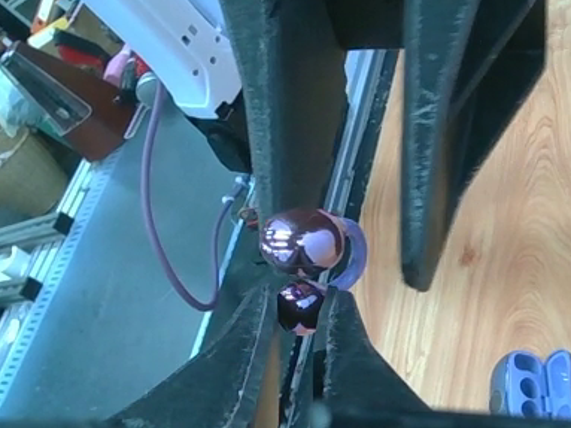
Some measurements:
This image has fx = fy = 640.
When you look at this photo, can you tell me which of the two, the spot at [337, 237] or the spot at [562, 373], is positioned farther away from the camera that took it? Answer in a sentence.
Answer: The spot at [562, 373] is farther.
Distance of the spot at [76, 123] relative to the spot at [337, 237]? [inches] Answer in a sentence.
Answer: It's about 37.6 in.
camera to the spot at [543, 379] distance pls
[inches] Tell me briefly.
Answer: Estimated at 14.9 in.
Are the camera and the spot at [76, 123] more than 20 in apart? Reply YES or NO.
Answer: YES
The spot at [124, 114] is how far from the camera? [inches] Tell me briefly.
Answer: Approximately 41.2 in.
